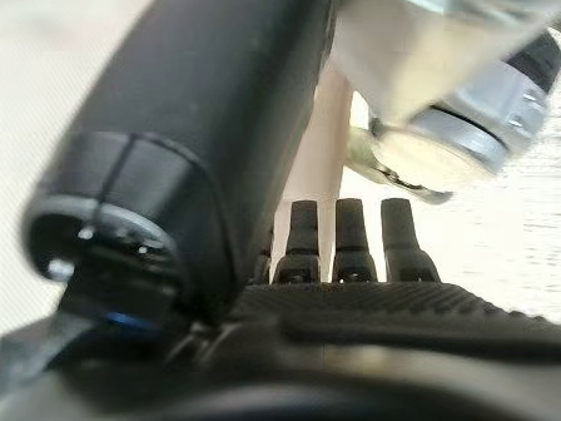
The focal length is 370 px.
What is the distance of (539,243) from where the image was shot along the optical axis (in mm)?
528

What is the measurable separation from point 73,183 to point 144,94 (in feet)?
0.053

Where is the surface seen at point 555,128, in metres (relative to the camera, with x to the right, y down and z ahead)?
(0.396, -0.118, 0.526)

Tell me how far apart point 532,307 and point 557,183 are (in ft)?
0.588

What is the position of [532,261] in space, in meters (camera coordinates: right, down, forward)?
(0.358, 0.072, 0.531)

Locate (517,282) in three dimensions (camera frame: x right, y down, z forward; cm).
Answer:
(34.0, 10.3, 53.7)

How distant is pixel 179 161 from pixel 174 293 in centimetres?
2.0

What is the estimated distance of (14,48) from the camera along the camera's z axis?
31.8cm

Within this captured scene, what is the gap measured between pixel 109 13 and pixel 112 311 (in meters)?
0.359

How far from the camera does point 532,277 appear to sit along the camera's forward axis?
0.531 metres

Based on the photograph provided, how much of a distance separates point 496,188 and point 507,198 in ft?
0.068

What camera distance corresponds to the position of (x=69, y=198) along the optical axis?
51mm

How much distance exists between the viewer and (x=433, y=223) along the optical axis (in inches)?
22.65

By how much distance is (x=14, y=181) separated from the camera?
324mm

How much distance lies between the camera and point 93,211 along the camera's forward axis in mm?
51

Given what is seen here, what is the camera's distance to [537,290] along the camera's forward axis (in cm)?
52.9

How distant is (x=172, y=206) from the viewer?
5.2cm
